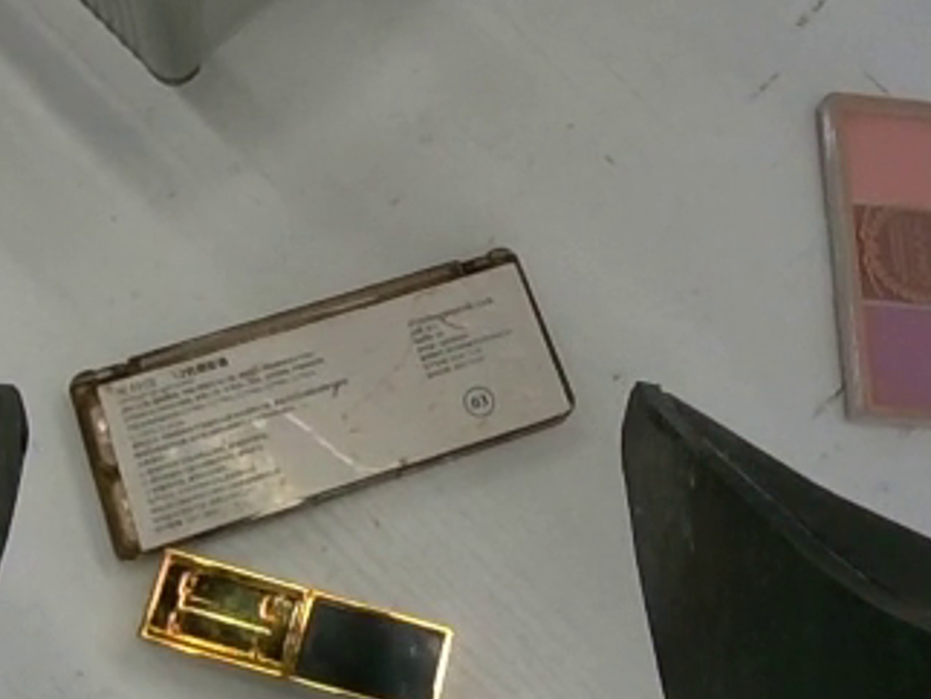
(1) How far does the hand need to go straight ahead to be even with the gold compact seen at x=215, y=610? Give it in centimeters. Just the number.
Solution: 3.1
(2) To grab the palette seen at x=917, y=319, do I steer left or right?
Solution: right
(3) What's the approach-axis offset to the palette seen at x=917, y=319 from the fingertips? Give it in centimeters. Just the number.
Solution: 12.6
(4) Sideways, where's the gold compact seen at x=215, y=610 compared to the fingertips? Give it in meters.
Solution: left: 0.031
